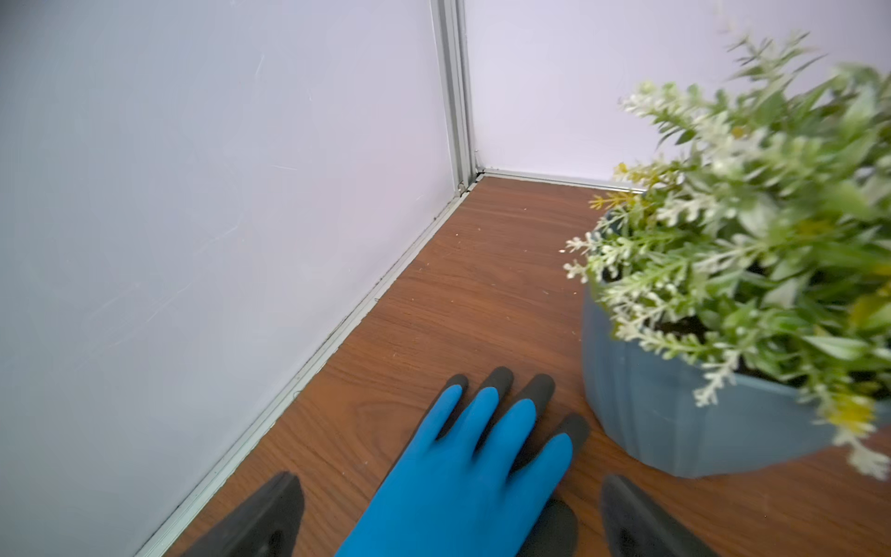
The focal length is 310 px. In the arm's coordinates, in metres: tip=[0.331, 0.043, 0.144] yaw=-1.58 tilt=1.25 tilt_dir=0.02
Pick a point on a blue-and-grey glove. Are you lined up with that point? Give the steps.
Blue-and-grey glove: pixel (472, 434)
Where the gripper would land if it went straight down: (466, 542)
Gap right in the image ≈ 0.007 m
Gap up in the image ≈ 0.054 m
Image right, in the arm's axes = (cos(yaw), sin(yaw)) = (cos(-1.58), sin(-1.58)) = (-0.009, -1.000)
Image up, in the arm's axes = (-sin(yaw), cos(yaw)) = (1.000, -0.009)
Move = gap right × image right + gap up × image up = 0.007 × (-0.009, -1.000) + 0.054 × (1.000, -0.009) = (0.054, -0.007) m
New position = tip + move = (0.331, 0.043) + (0.054, -0.007) = (0.385, 0.036) m
Length of the move = √(0.054² + (-0.007)²) = 0.054 m
Lined up (within 0.02 m)? 0.054 ≥ 0.02, so no
